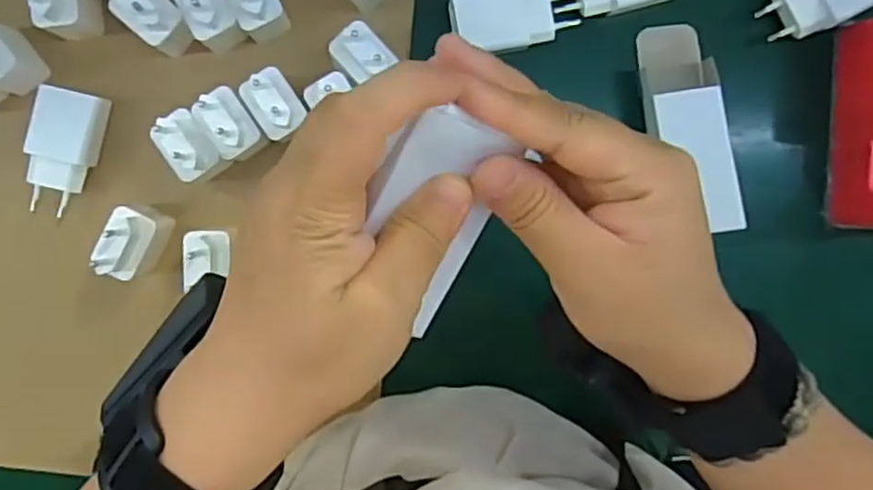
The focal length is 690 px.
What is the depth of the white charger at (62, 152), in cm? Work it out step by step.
Endpoints: (88, 94), (58, 219)
Actual size ~ 8.1 cm
Size in the image = sqrt((88 - 58)**2 + (219 - 94)**2) = 129 px
Distance = focal length * actual size / size in the image = 690 * 8.1 / 129 = 43.3 cm
